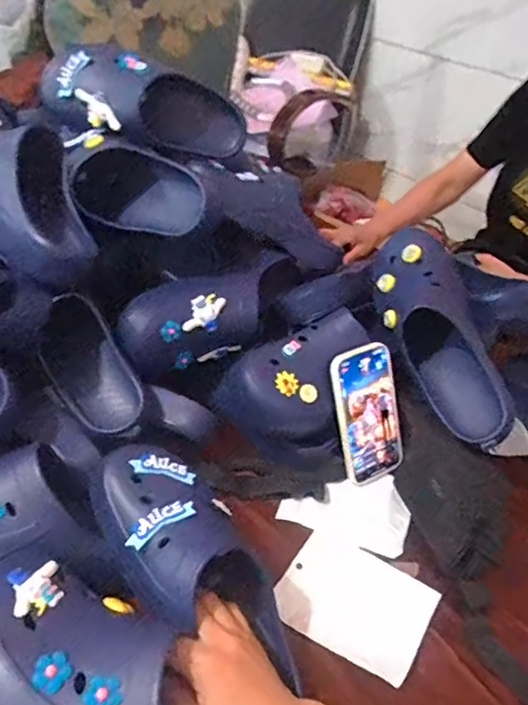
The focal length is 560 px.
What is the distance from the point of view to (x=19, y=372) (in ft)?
1.92

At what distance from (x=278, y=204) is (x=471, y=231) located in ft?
4.41

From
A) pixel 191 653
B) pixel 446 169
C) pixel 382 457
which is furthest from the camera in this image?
pixel 446 169

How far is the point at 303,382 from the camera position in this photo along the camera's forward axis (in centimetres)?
64.3

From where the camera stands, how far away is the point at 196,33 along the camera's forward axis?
3.997ft

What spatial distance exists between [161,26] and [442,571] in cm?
117.3

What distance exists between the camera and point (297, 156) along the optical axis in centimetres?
195.9

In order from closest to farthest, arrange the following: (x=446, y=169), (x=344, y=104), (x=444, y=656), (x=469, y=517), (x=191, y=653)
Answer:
(x=191, y=653) < (x=444, y=656) < (x=469, y=517) < (x=446, y=169) < (x=344, y=104)

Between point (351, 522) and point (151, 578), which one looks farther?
point (351, 522)

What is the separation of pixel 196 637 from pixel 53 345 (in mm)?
334

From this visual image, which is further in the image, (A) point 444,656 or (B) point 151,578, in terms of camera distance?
(A) point 444,656

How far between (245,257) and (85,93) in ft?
0.92

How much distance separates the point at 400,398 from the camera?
69.6 centimetres

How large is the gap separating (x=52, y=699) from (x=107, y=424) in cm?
28.7

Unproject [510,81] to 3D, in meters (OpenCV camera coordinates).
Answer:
(0.723, -0.796, 1.631)

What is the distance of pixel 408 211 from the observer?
1469 millimetres

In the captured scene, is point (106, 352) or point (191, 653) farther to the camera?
point (106, 352)

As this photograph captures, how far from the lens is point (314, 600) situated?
0.58 m

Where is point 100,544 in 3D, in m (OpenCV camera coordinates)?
(-0.150, 0.176, 0.510)

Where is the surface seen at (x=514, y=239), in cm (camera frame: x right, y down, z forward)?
(53.1, -24.0, 117.9)

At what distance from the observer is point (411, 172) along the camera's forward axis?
2114 millimetres

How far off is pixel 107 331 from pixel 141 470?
17.6 cm

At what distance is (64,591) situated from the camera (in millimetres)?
448
